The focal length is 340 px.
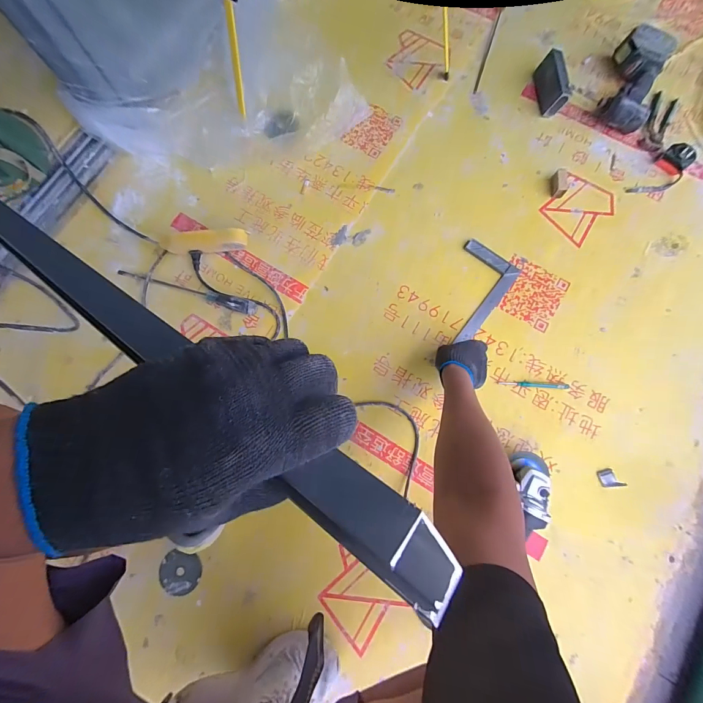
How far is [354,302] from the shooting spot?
777 mm

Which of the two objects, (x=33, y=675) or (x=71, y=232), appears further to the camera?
(x=71, y=232)

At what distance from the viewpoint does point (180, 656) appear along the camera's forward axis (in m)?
0.626

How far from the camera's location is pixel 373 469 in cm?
69.7

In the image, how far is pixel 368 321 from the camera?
76.9 cm

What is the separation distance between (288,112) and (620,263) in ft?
2.719

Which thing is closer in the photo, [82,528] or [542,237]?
[82,528]

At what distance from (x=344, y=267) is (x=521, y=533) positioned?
0.611 meters

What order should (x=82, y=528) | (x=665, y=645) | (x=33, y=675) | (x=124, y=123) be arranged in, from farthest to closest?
1. (x=124, y=123)
2. (x=665, y=645)
3. (x=33, y=675)
4. (x=82, y=528)

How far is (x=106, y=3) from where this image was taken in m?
0.652

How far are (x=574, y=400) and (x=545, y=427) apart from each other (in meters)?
0.087

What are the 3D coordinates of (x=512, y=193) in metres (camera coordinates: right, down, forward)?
(0.379, -0.371, 0.803)

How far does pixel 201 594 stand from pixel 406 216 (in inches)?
35.62

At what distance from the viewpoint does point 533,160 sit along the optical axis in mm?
821

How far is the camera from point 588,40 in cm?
86.4

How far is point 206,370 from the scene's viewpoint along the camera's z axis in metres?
0.173

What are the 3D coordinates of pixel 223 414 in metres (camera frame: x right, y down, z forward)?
(-0.060, 0.029, 0.159)

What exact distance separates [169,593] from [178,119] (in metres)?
1.040

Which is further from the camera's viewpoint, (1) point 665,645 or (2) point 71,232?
(2) point 71,232

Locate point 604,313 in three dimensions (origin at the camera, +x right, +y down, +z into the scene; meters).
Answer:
(0.558, -0.084, 0.752)

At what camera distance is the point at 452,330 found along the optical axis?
754 millimetres

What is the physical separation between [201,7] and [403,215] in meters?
0.670

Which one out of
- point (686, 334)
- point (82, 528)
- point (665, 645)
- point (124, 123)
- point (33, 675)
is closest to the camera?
point (82, 528)
